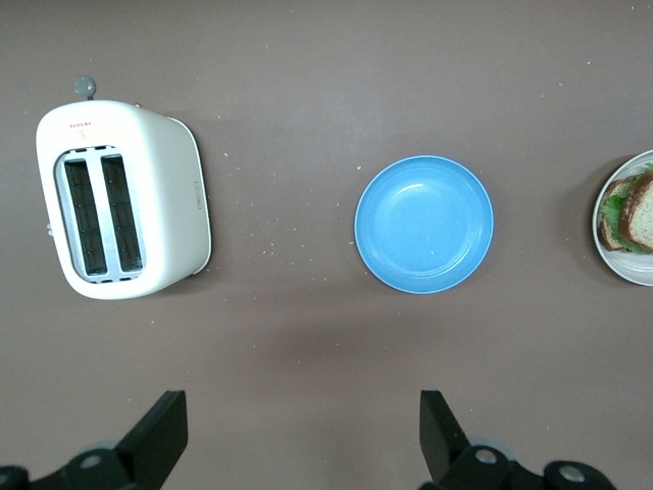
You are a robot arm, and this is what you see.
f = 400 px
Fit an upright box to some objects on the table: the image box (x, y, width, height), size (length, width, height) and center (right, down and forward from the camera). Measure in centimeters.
white toaster: [36, 100, 175, 199], [21.3, 13.4, 16.6], [-24.0, -5.9, 51.4] cm
blue plate: [354, 156, 140, 138], [19.4, 19.4, 1.9], [14.1, -2.9, 57.9] cm

